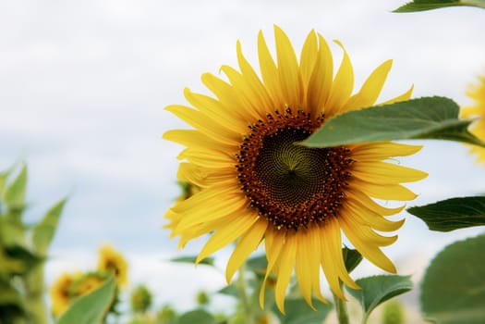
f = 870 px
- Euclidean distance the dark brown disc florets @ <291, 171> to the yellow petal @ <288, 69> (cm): 8.3
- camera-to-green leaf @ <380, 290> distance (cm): 57.2
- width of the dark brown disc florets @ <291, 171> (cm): 7.7
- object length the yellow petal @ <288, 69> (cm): 5.6
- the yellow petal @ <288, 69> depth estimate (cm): 57.8
